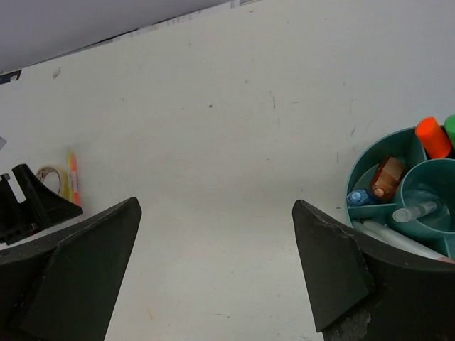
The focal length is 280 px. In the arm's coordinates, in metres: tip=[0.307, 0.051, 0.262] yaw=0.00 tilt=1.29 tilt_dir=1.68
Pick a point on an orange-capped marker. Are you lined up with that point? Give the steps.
Orange-capped marker: pixel (436, 143)
Where the gripper would land, going straight down: (292, 253)
Offset right in the image ≈ 0.152 m
Offset up in the image ≈ 0.078 m
Image right, in the arm's axes = (cos(yaw), sin(yaw)) = (cos(0.00), sin(0.00)) = (1.000, 0.000)
Image up, in the arm's axes = (-sin(yaw), cos(yaw)) = (0.000, 1.000)
Move = offset right × image right + offset up × image up = 0.152 × (1.000, 0.000) + 0.078 × (0.000, 1.000) = (0.152, 0.078) m
Target = tip + move = (0.307, 0.051) + (0.152, 0.078) = (0.459, 0.129) m
Distance to move = √(0.152² + 0.078²) = 0.171 m
Lined up (within 0.02 m)? 0.171 ≥ 0.02, so no
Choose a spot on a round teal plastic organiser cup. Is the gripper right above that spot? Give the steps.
Round teal plastic organiser cup: pixel (429, 180)
Where the gripper would land, going straight down: (292, 253)
Offset right in the image ≈ 0.149 m
Offset up in the image ≈ 0.055 m
Image right, in the arm's axes = (cos(yaw), sin(yaw)) = (cos(0.00), sin(0.00)) = (1.000, 0.000)
Image up, in the arm's axes = (-sin(yaw), cos(yaw)) = (0.000, 1.000)
Move = offset right × image right + offset up × image up = 0.149 × (1.000, 0.000) + 0.055 × (0.000, 1.000) = (0.149, 0.055) m
Target = tip + move = (0.307, 0.051) + (0.149, 0.055) = (0.456, 0.106) m
Distance to move = √(0.149² + 0.055²) = 0.159 m
Lined up (within 0.02 m)? 0.159 ≥ 0.02, so no
